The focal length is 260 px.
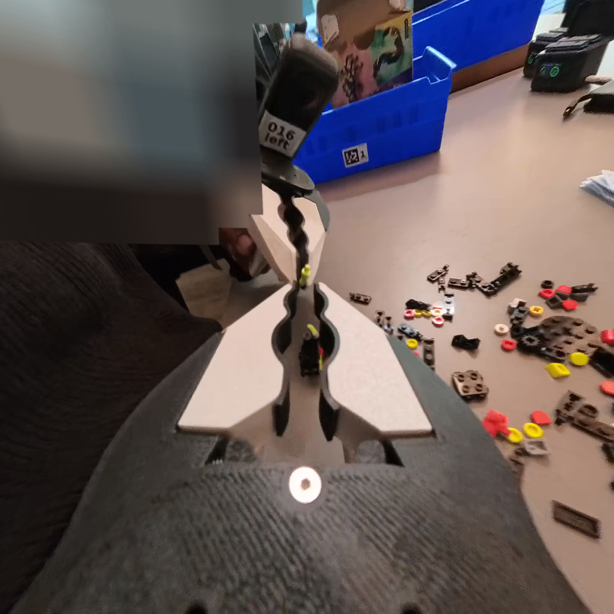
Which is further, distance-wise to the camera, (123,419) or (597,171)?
(597,171)

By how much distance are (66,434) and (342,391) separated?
19.2cm

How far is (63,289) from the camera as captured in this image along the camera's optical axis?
191 millimetres

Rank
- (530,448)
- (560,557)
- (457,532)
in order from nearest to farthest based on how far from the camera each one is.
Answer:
(457,532), (560,557), (530,448)

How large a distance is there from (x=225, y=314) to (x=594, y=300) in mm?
340

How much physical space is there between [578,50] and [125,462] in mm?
681

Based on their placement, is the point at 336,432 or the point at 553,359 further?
the point at 553,359

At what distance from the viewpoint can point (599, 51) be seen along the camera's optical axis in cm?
37.4

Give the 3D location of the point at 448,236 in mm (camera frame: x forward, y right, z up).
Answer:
(284, 156, 78)

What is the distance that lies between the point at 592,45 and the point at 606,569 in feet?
2.048

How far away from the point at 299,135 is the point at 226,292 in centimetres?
23.6

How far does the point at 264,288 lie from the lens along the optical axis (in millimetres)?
328

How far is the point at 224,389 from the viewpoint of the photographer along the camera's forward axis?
0.240 feet

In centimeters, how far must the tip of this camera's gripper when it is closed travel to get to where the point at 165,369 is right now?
15.6

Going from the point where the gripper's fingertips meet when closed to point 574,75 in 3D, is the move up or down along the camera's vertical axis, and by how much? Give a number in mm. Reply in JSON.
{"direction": "up", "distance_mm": 338}

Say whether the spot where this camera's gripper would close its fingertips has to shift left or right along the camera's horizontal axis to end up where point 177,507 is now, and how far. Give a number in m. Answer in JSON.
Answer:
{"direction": "left", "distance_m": 0.024}

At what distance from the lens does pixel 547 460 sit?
0.471 ft

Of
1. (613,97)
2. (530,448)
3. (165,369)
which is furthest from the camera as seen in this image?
(613,97)

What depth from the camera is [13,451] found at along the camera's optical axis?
0.141 metres

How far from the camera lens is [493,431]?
155 mm

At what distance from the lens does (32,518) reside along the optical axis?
0.433 feet

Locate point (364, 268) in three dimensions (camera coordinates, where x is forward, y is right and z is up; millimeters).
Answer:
(294, 65, 44)

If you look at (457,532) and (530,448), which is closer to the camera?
(457,532)

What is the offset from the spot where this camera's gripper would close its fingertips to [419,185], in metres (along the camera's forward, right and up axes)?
(0.216, 0.161, 0.159)

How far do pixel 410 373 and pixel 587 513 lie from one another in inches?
5.58

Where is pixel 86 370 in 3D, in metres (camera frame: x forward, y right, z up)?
(0.194, -0.166, -0.047)

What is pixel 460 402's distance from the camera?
7.1cm
